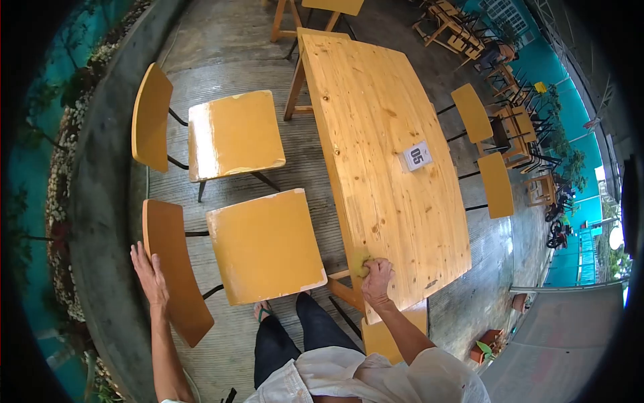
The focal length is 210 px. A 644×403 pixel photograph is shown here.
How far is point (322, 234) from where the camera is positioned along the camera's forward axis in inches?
53.70

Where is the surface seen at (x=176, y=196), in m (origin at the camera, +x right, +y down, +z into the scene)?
(-0.943, -0.065, 1.077)

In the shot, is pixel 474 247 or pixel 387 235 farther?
pixel 474 247

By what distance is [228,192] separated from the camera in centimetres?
119.7

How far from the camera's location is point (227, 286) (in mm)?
729

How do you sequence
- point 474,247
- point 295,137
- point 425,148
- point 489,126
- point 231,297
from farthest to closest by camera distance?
point 474,247 > point 295,137 > point 489,126 > point 231,297 > point 425,148

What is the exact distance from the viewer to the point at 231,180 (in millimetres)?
1226

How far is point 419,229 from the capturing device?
0.68 m

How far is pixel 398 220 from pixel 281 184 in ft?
2.72

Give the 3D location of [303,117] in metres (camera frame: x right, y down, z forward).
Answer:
(-0.146, -0.661, 1.431)

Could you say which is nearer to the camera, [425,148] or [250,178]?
[425,148]

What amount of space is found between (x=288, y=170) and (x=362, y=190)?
2.677 feet

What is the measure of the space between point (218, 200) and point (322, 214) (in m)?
0.68

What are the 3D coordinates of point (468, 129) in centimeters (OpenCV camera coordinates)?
(96.5, -51.1, 105.2)

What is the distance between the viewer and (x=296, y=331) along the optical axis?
3.854 ft

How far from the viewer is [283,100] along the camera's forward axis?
4.669 feet

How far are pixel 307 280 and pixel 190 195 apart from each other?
0.92m

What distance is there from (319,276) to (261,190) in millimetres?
654

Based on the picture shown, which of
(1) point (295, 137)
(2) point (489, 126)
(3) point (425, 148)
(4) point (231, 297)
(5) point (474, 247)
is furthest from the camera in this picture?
(5) point (474, 247)

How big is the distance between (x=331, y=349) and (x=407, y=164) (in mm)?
699

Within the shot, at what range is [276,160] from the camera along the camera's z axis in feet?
2.83

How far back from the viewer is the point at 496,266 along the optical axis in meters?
2.01

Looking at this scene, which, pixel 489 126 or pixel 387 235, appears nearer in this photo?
pixel 387 235
